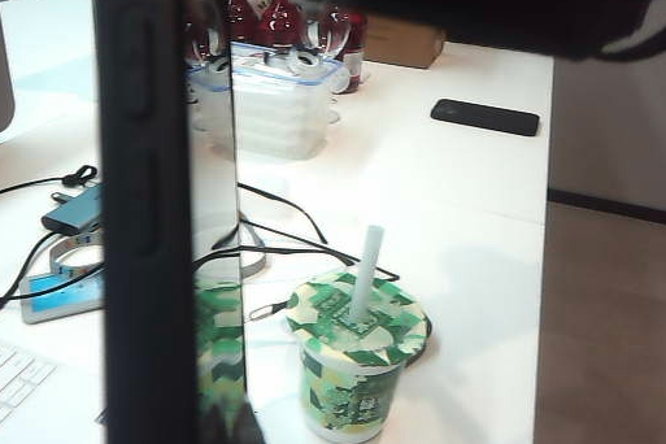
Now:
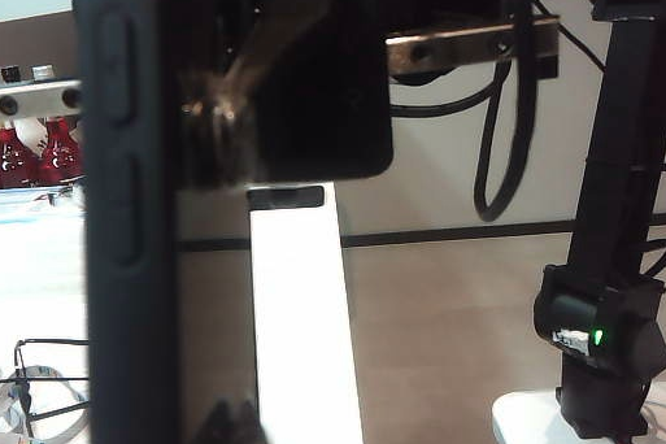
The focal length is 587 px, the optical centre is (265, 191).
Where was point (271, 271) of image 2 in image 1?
[465, 186]
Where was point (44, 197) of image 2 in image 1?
[259, 55]
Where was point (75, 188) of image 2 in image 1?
[292, 53]
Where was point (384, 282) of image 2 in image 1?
[553, 242]
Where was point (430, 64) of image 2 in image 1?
moved
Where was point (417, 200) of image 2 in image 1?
[620, 167]
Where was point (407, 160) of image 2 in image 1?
[624, 119]
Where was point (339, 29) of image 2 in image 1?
moved
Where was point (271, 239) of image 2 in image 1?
[470, 155]
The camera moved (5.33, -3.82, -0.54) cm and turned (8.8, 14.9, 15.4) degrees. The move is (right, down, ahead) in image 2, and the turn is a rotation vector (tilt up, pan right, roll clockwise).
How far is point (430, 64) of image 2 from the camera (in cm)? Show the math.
In image 1: it moved, so can't triangulate
Estimated depth: about 17.0 cm
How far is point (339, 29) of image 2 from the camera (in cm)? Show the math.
In image 1: it moved, so can't triangulate
Estimated depth: about 14.1 cm
